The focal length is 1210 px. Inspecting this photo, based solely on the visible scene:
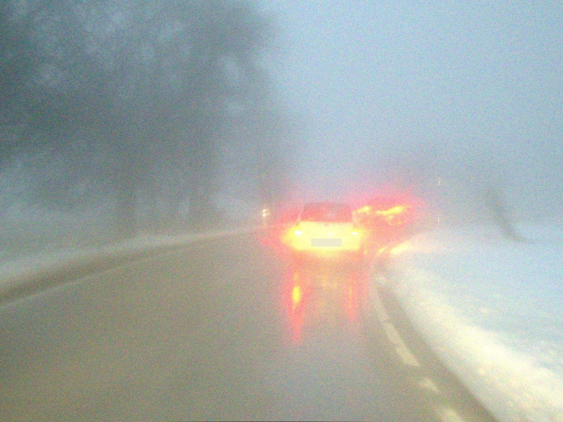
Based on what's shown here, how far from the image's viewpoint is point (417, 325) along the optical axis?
14.3 metres

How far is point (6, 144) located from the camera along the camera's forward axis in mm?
23662

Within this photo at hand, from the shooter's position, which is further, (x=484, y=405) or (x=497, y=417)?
(x=484, y=405)

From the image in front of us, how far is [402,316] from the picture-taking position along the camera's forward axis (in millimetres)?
15332

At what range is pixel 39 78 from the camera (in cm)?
2182

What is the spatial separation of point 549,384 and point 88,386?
11.7 ft

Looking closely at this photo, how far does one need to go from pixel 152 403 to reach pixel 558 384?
10.2 ft

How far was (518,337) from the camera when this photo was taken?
1212 centimetres

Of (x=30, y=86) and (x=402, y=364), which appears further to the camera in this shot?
(x=30, y=86)

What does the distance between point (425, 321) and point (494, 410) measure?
19.8 ft

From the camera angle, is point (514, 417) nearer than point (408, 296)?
Yes

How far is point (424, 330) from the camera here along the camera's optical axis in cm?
1361

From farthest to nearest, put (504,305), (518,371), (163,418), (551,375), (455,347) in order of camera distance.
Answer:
(504,305) → (455,347) → (518,371) → (551,375) → (163,418)

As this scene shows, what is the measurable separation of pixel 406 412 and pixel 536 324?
608 cm

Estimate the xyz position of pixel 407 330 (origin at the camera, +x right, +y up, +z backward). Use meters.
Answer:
(1.43, -1.34, -13.70)

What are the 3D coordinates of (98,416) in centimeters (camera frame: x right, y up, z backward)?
(-124, -138, -816)

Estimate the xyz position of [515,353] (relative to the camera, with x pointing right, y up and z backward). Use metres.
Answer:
(2.10, -1.27, -10.89)

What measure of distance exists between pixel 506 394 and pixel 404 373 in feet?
3.40

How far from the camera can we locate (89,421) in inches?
309

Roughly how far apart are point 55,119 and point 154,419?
49.4ft

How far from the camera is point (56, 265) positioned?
22.4m

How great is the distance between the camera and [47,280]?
19.3 metres

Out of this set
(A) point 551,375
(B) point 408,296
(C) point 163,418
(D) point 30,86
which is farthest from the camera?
(D) point 30,86
